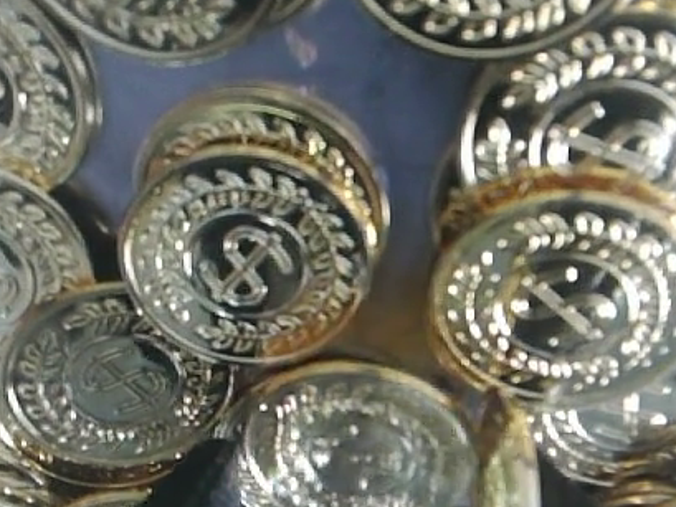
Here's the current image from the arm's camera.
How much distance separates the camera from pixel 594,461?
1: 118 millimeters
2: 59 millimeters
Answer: 1
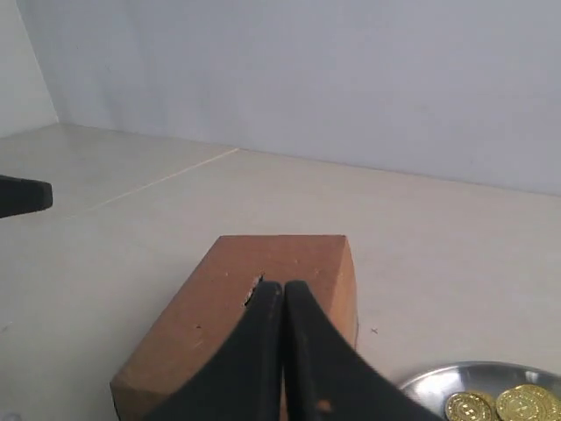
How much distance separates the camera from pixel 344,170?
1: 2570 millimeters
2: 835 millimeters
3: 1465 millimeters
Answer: 2
